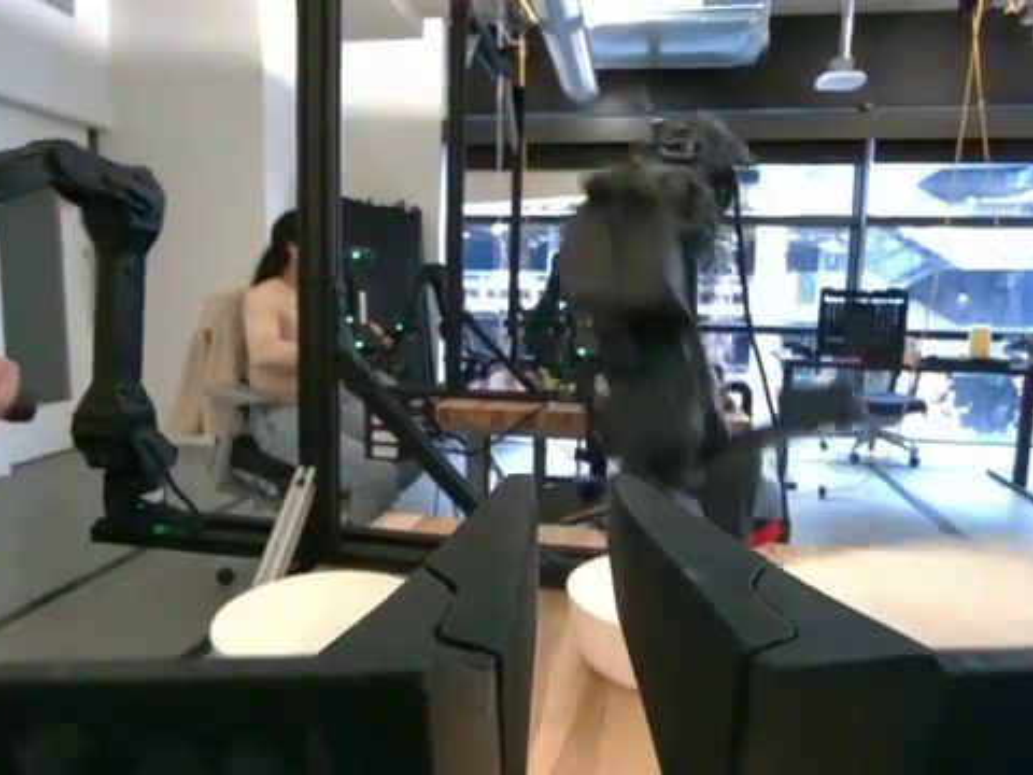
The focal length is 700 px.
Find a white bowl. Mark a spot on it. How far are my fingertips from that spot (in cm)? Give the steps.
Where the fingertips would meet: at (588, 503), depth ≈ 10.9 cm
White bowl: at (595, 621), depth ≈ 52.7 cm
Forward = object depth − fingertip depth = 52.7 − 10.9 = 41.8 cm
Right of the fingertips ≈ 4.5 cm
Down from the fingertips ≈ 16.0 cm
Distance = √(forward² + right² + down²) = √(41.8² + 4.5² + 16.0²) = 45.0 cm
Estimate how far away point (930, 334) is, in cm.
419.1
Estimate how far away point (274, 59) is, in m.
3.96
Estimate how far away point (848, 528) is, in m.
3.27
